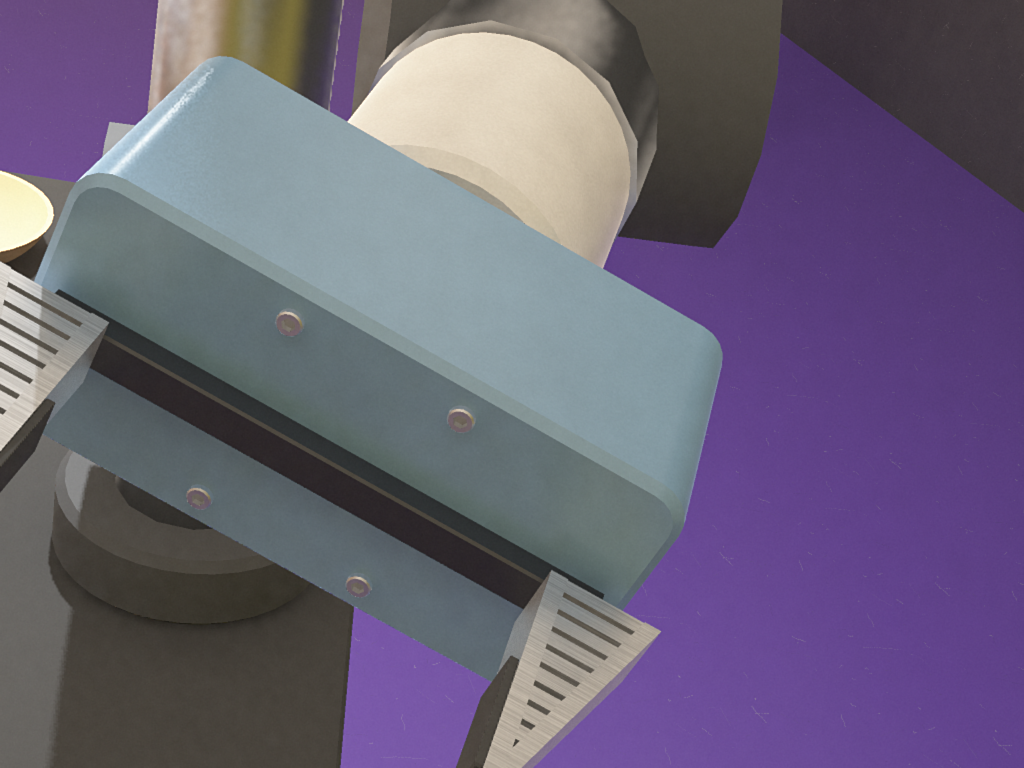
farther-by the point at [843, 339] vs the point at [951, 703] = 0.74 m
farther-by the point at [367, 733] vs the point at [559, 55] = 1.39 m
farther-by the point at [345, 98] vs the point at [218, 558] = 2.47 m
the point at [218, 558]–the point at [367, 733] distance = 1.10 m
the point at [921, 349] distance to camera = 2.78 m
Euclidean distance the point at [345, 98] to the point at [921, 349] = 1.16 m
